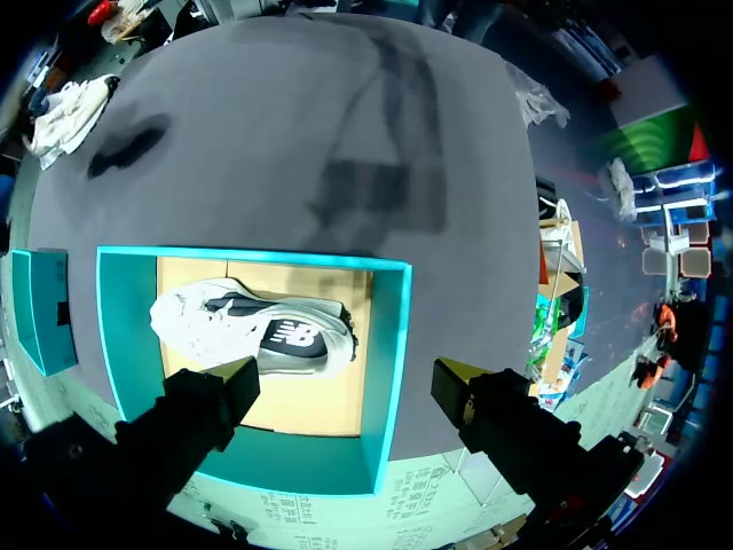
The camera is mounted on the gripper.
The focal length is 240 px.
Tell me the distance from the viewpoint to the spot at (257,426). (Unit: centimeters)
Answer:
32.5 cm
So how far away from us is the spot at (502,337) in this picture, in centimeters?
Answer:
37.9 cm
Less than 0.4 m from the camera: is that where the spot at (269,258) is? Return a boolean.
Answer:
true
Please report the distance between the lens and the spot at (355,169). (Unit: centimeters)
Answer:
33.7 cm
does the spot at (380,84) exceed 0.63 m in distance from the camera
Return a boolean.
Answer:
false
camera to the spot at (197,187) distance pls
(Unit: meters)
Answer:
0.310 m
